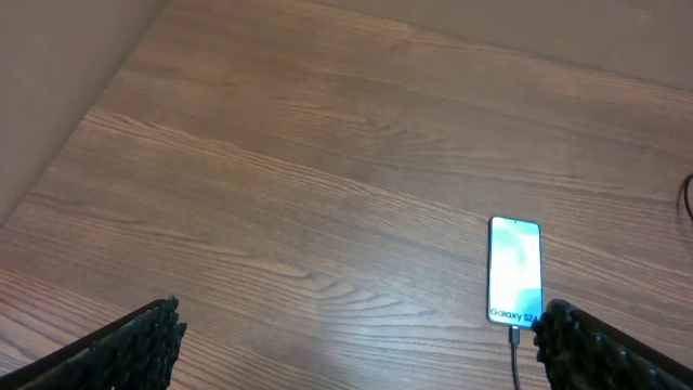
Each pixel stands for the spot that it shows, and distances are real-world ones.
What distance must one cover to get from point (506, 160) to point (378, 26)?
36.9 cm

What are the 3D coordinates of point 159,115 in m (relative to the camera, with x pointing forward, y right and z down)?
(0.605, -0.325, -0.139)

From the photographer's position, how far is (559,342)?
86 mm

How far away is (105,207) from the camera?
53.5 centimetres

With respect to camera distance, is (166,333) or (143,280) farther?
(143,280)

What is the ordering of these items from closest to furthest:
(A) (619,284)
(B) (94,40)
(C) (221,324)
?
(C) (221,324) → (A) (619,284) → (B) (94,40)

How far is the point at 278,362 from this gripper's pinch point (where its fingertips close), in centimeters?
41.8

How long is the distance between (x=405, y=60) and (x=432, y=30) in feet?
0.33

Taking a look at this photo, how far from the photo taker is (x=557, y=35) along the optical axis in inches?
25.78

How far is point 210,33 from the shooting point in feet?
2.25

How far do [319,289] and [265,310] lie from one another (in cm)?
7.9

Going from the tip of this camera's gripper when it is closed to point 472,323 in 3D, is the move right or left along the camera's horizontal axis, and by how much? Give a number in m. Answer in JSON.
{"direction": "right", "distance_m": 0.174}

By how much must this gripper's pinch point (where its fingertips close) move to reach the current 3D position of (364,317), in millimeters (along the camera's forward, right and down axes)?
(389, 24, 134)

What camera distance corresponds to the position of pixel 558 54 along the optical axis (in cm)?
68.8

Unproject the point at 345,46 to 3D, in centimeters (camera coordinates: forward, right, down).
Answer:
(68.4, -0.3, -29.2)

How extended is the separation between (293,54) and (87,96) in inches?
14.58

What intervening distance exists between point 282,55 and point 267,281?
42.3 cm

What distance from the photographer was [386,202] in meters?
0.56

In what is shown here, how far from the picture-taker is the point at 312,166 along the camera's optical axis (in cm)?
57.6

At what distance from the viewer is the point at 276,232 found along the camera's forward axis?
530 mm

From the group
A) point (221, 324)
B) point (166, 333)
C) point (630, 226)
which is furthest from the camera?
point (630, 226)

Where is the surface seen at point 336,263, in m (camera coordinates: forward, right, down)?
(0.514, -0.017, 0.099)

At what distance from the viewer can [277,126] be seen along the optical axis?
60.4cm

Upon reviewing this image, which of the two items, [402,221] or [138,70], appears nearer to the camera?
[402,221]

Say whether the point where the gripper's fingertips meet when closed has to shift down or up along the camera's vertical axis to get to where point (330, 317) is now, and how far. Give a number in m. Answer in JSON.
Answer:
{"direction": "down", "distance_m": 0.134}

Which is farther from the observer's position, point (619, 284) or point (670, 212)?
point (670, 212)

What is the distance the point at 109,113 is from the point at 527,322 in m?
0.74
